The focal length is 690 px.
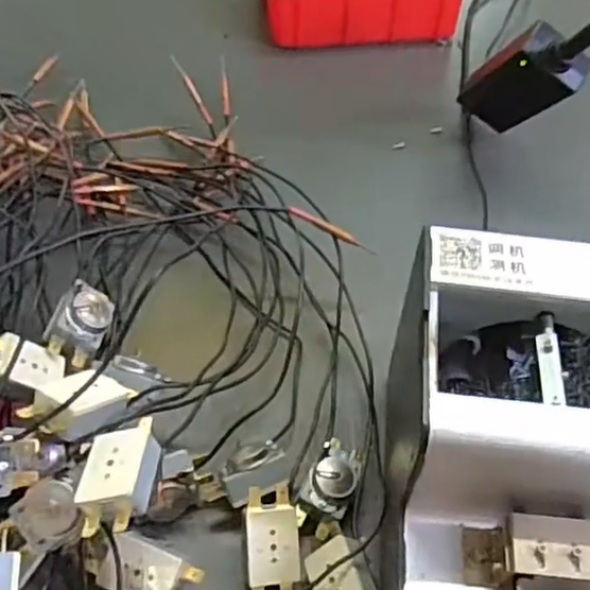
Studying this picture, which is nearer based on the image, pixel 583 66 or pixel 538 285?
pixel 538 285

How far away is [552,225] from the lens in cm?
58.2

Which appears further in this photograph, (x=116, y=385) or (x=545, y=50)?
(x=545, y=50)

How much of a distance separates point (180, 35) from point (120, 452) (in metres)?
0.542

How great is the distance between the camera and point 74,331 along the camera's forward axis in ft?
1.316

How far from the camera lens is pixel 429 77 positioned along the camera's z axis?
2.283 feet

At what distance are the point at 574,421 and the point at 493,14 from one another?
572mm

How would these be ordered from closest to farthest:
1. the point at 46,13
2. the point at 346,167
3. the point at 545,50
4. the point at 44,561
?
the point at 44,561 < the point at 545,50 < the point at 346,167 < the point at 46,13

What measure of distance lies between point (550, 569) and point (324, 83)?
0.538 metres

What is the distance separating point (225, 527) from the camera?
0.397 metres

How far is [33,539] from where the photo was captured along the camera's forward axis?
1.074 feet

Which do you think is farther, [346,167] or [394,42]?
[394,42]

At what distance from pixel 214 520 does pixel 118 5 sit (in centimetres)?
57.3

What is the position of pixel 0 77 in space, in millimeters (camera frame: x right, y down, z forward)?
(-302, -223, 737)

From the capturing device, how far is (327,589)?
34.7cm

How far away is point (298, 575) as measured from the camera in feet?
1.171

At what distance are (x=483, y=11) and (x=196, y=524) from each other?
60.4cm

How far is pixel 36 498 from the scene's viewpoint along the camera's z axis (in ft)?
1.070

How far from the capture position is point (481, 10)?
2.398ft

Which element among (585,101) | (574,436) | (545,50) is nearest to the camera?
(574,436)

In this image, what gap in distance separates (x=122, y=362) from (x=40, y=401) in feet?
0.193

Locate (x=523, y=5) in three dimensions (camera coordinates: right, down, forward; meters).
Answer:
(0.242, -0.306, 0.722)

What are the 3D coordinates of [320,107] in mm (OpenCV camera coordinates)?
(27, -190, 702)
